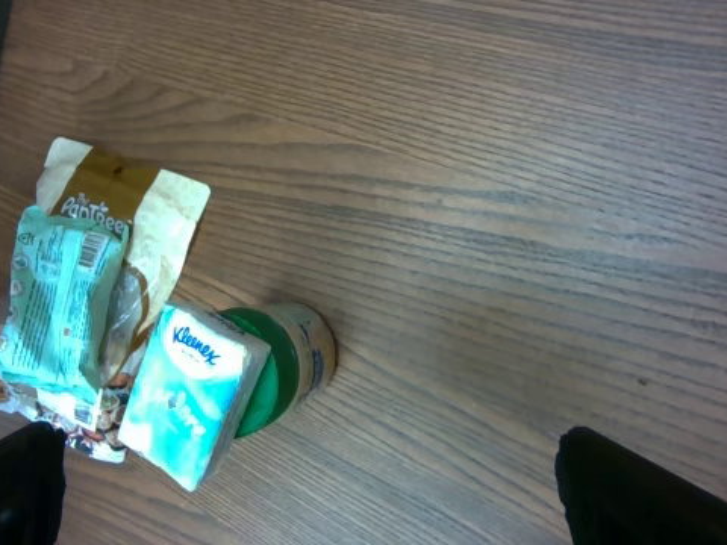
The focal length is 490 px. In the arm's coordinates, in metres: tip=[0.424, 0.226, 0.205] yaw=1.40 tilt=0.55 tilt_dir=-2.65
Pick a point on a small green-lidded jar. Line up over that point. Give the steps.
Small green-lidded jar: pixel (285, 361)
Where the gripper would land: (448, 328)
Offset right in the picture ≈ -0.072 m
Offset up in the picture ≈ -0.012 m
Picture right, in the arm's axes = (cos(yaw), sin(yaw)) = (cos(1.40), sin(1.40)) = (0.170, 0.985)
Picture up, in the arm's axes = (-sin(yaw), cos(yaw)) = (-0.985, 0.170)
Move = offset right * picture right + offset up * picture up = -0.072 * (0.170, 0.985) + (-0.012) * (-0.985, 0.170) = (0.000, -0.073) m
Target = tip + move = (0.424, 0.226) + (0.000, -0.073) = (0.424, 0.153) m
Distance to move = sqrt(0.000^2 + (-0.073)^2) = 0.073 m
Lined up already (within 0.02 m)? 0.073 >= 0.02, so no
